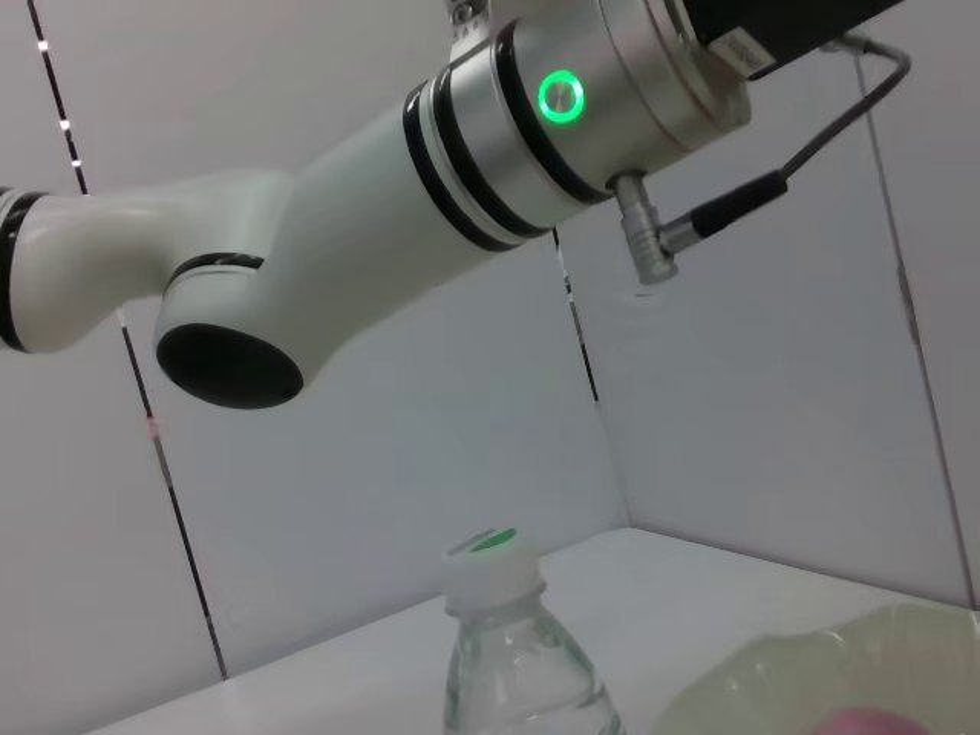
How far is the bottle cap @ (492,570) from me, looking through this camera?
Approximately 27.9 centimetres
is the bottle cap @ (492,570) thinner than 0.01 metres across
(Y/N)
N
